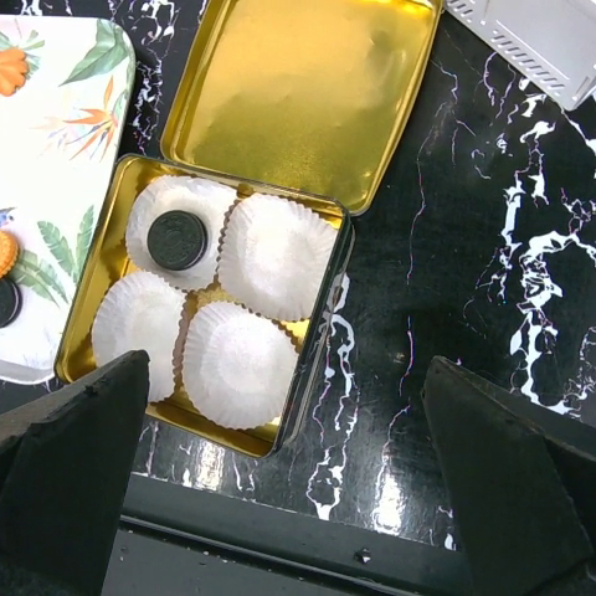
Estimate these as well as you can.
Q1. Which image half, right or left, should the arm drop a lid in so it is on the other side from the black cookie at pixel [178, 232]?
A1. right

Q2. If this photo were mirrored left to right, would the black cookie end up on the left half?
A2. no

